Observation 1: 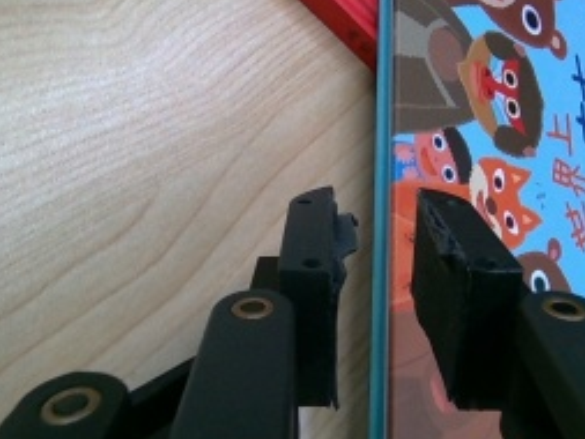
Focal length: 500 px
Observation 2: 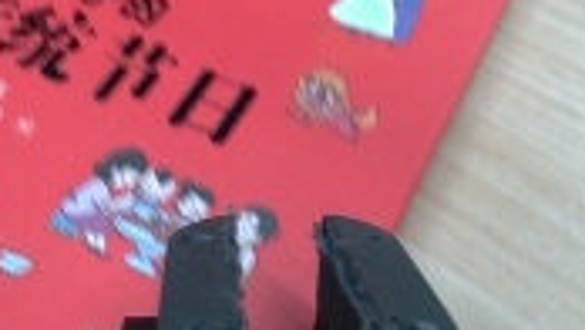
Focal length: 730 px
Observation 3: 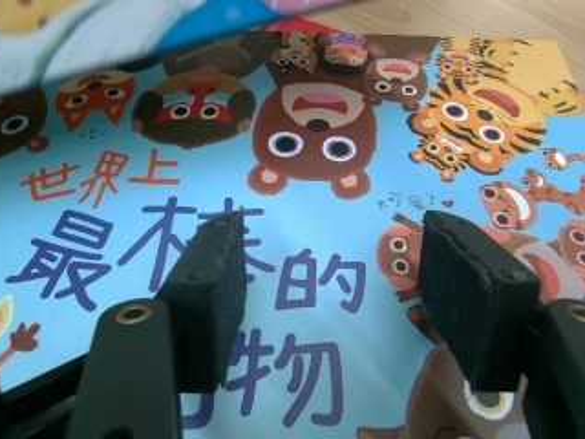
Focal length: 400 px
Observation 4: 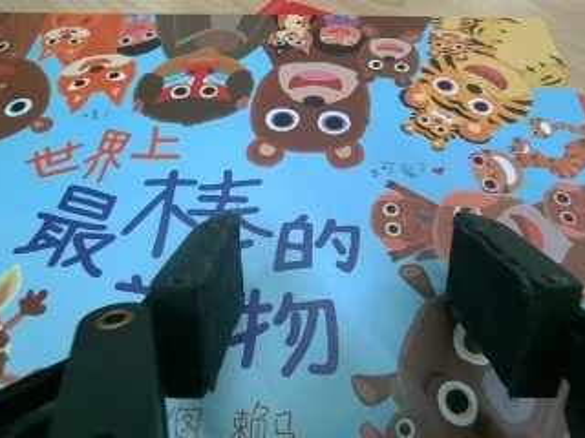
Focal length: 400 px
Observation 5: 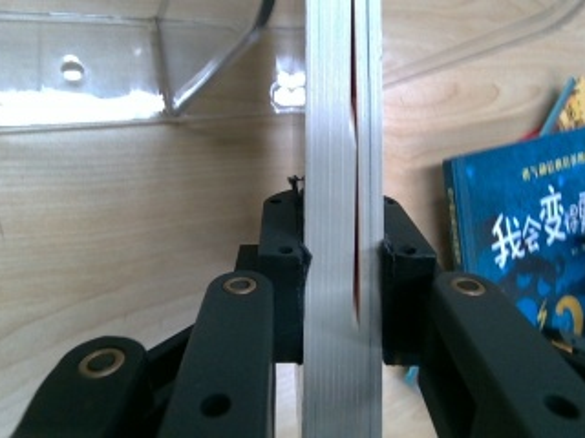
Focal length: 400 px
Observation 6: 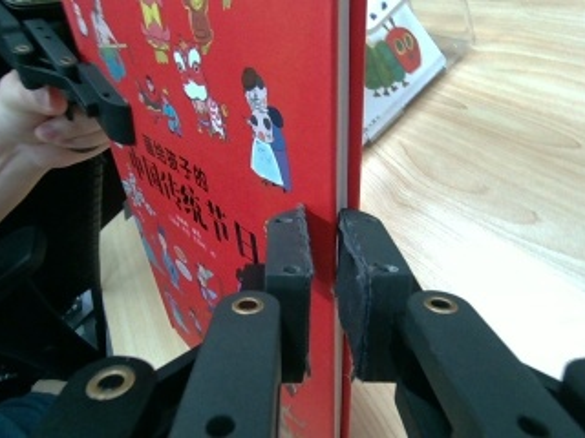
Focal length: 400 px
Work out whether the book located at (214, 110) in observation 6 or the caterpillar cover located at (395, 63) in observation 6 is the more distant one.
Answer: The caterpillar cover.
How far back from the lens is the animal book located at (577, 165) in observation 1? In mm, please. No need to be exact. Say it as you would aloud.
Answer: One hundred eighty millimetres.
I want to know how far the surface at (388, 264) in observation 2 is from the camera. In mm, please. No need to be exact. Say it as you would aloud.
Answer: Eighty-seven millimetres.
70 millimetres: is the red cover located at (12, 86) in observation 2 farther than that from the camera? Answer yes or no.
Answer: Yes.
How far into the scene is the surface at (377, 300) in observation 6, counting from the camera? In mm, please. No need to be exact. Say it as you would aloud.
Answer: Seventy-three millimetres.
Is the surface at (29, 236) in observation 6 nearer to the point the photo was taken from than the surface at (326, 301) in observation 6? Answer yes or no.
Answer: No.
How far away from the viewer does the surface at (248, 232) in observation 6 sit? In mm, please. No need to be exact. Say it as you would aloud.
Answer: One hundred forty-two millimetres.
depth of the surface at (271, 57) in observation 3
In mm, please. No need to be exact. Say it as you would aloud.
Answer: One hundred sixty-one millimetres.
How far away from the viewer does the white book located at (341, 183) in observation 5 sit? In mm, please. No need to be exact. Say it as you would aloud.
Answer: Eighty-four millimetres.
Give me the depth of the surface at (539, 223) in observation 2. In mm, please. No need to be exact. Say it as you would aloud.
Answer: One hundred forty-two millimetres.
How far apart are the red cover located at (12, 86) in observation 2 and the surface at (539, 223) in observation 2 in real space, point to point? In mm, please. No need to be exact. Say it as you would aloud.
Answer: One hundred eight millimetres.
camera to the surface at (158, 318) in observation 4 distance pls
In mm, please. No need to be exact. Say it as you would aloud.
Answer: Sixty-eight millimetres.
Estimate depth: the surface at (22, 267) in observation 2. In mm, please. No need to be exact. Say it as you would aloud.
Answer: One hundred twelve millimetres.
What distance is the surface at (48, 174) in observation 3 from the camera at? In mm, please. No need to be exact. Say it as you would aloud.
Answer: One hundred thirty-three millimetres.
